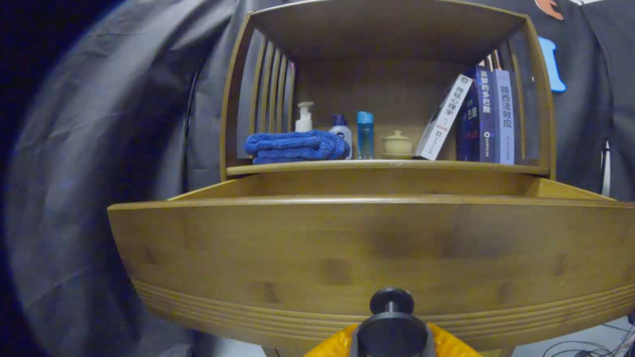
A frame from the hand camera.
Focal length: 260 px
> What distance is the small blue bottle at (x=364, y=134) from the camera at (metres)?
0.634 m
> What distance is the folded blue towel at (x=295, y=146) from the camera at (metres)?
0.454 m
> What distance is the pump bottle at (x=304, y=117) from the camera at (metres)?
0.683 m
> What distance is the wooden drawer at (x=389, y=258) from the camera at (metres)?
0.139 m
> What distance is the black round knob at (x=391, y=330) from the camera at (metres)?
0.102 m
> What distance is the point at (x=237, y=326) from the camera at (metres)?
0.167 m
